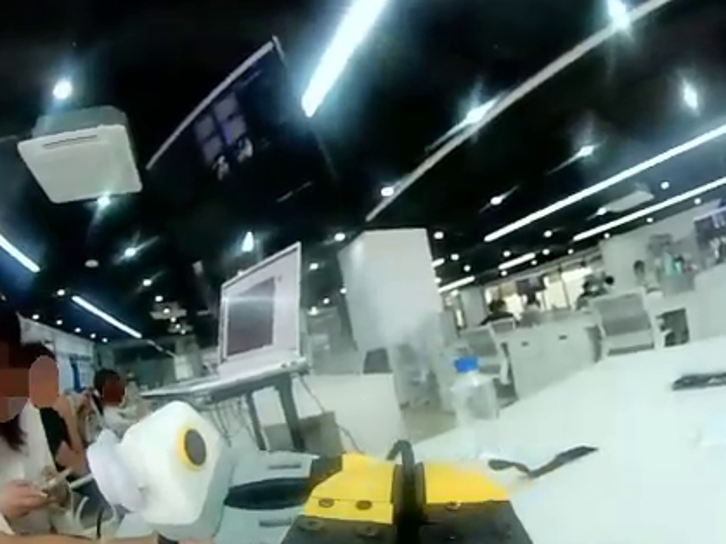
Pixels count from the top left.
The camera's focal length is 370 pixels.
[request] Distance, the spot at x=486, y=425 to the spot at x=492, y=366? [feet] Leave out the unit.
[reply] 9.4
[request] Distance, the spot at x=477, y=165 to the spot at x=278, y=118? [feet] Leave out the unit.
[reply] 12.6
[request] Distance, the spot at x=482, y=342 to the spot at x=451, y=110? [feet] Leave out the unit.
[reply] 7.1
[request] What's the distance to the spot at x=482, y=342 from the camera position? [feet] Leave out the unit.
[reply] 10.4
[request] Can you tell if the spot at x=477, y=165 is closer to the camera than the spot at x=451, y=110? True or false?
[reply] False
